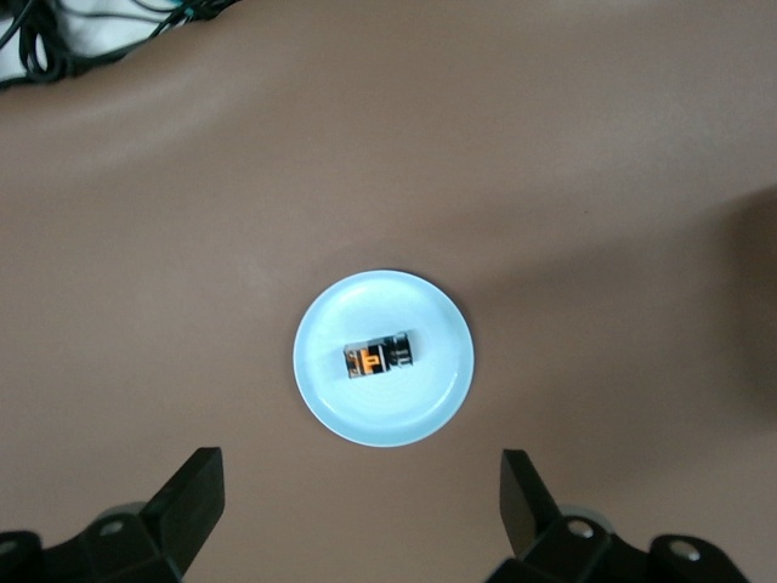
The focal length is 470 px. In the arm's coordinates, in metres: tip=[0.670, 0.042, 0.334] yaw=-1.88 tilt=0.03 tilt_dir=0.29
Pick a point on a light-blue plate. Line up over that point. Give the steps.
Light-blue plate: pixel (395, 407)
Where the gripper would land: (387, 337)
Gap right in the image: about 0.006 m
Gap up in the image: about -0.077 m
Image right, in the arm's axes = (cos(yaw), sin(yaw)) = (cos(-1.88), sin(-1.88)) = (-0.304, -0.953)
Image up, in the arm's axes = (-sin(yaw), cos(yaw)) = (0.953, -0.304)
Move = gap right * image right + gap up * image up = 0.006 * (-0.304, -0.953) + (-0.077) * (0.953, -0.304) = (-0.075, 0.018) m
Goal = tip + move = (0.670, 0.042) + (-0.075, 0.018) = (0.595, 0.060) m
Length of the move = sqrt((-0.075)^2 + 0.018^2) = 0.077 m
Lined up already (within 0.02 m)? 0.077 >= 0.02, so no
